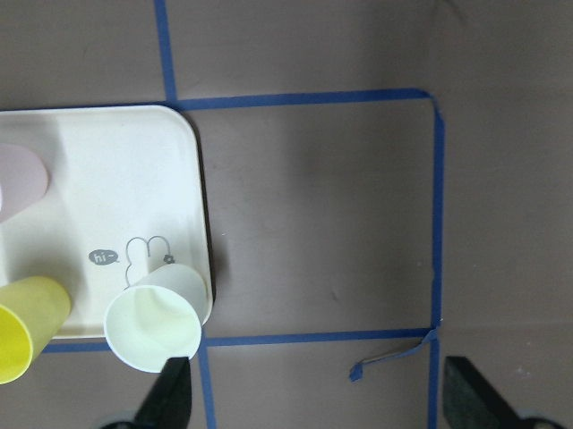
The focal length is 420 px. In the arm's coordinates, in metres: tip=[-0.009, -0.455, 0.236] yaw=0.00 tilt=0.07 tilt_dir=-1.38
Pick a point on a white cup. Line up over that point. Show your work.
White cup: at (154, 319)
Going straight down, the gripper lands at: (300, 230)
Offset right in the picture: about -0.143 m
Offset up in the picture: about -0.082 m
Picture right, in the arm's axes = (cos(yaw), sin(yaw)) = (cos(0.00), sin(0.00)) = (1.000, 0.000)
Picture up, in the arm's axes = (-sin(yaw), cos(yaw)) = (0.000, 1.000)
Move = offset right * picture right + offset up * picture up = -0.143 * (1.000, 0.000) + (-0.082) * (0.000, 1.000) = (-0.143, -0.082) m
Goal = tip + move = (-0.009, -0.455) + (-0.143, -0.082) = (-0.152, -0.537) m
Distance to move = sqrt((-0.143)^2 + (-0.082)^2) = 0.165 m
Lined up to begin with (within 0.02 m)? 0.165 >= 0.02, so no
